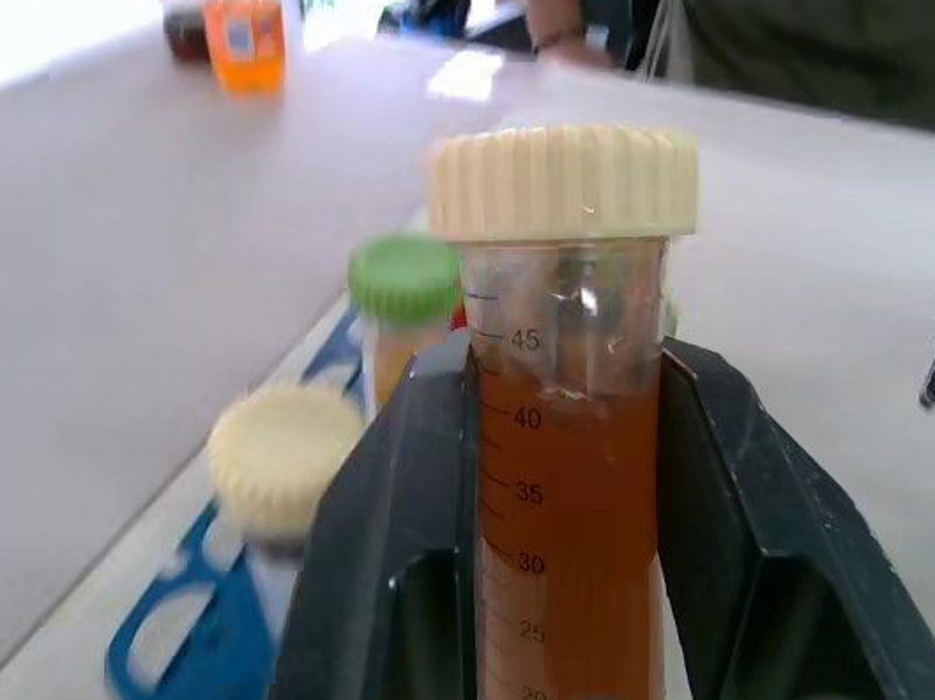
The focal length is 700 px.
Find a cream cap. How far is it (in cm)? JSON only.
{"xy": [524, 184], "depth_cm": 7.3}
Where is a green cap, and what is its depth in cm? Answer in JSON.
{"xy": [402, 273], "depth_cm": 19.9}
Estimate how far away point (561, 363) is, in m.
0.08
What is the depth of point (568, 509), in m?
0.08
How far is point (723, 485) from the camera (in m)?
0.07
